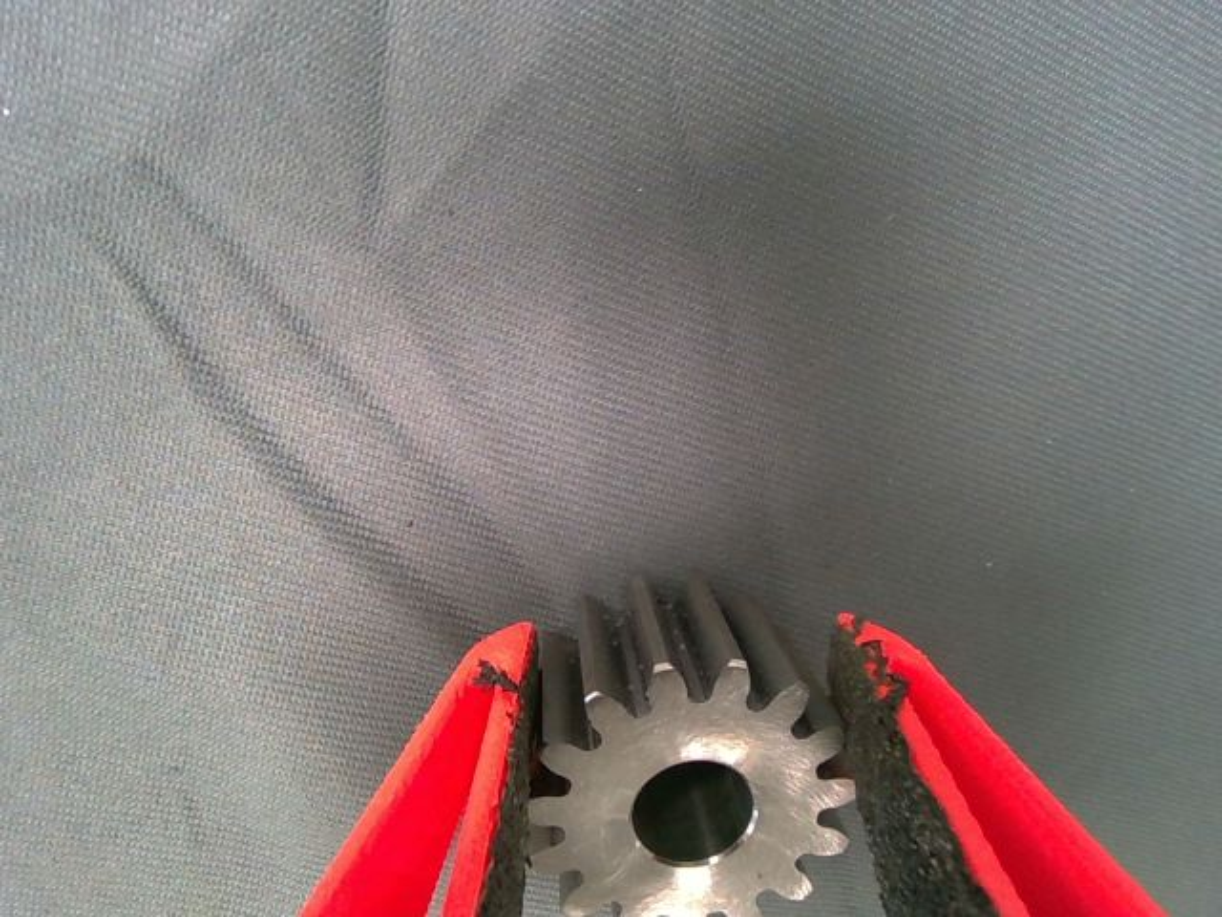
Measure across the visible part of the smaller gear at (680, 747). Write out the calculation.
Physical size ≈ 3.3 cm
Edge pixels: (545, 747), (839, 747)
Apparent size = 839 - 545 = 294 px
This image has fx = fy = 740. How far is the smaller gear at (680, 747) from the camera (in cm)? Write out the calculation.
Distance from the camera = focal length * physical size / apparent size = 740 * 3.3 / 294 = 8.3 cm
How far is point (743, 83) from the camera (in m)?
0.092
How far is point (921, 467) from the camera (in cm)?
11.0
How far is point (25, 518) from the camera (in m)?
0.093
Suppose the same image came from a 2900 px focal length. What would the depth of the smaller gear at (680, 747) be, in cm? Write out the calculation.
Distance from the camera = focal length * physical size / apparent size = 2900 * 3.3 / 294 = 32.6 cm
